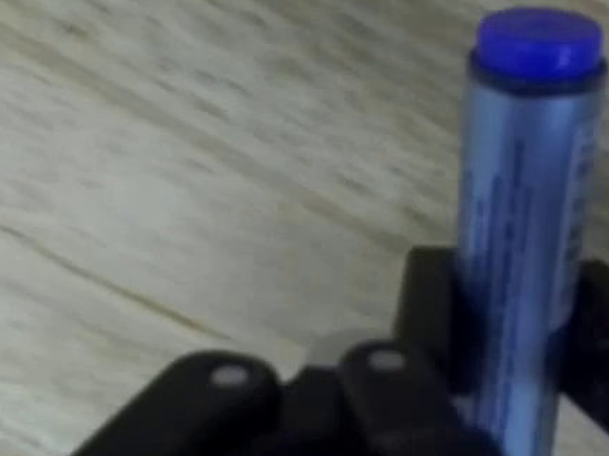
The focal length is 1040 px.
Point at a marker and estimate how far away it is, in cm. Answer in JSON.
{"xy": [527, 177], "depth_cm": 13.8}
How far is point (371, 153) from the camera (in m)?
0.190
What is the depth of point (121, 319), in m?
0.217
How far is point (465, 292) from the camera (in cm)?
15.2
